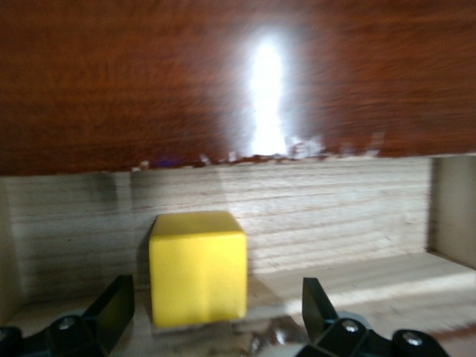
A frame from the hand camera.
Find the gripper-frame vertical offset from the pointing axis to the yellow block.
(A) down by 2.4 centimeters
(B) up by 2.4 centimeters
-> B
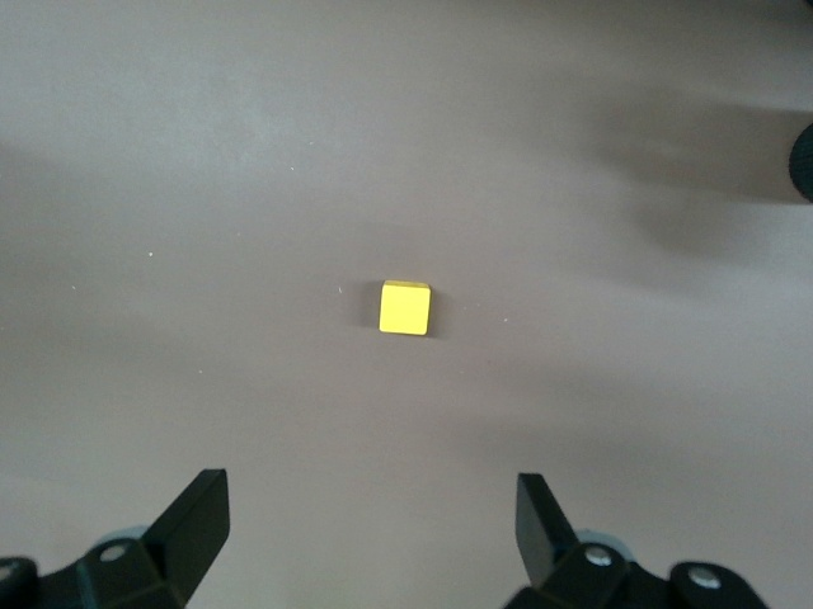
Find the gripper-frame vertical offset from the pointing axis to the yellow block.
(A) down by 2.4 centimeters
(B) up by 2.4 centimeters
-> B
